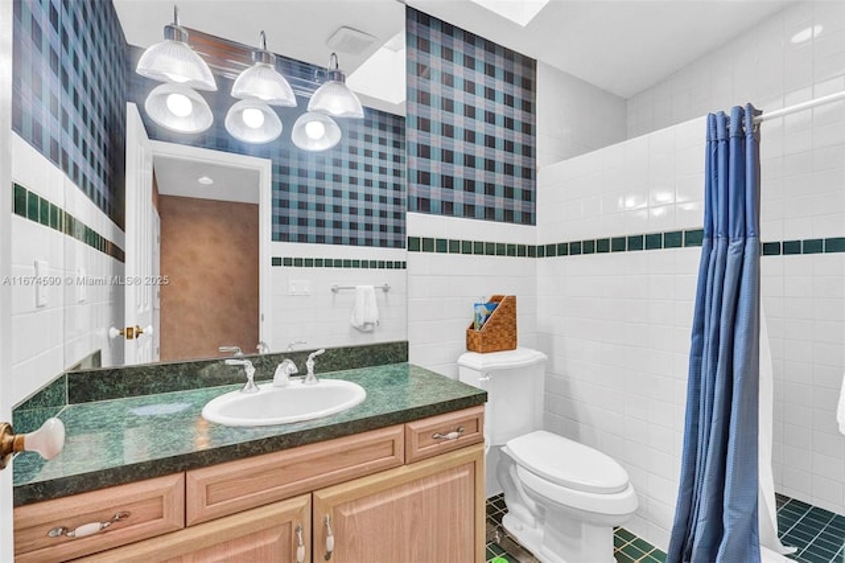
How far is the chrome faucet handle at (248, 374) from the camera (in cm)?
136.9
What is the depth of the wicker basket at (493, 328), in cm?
203.5
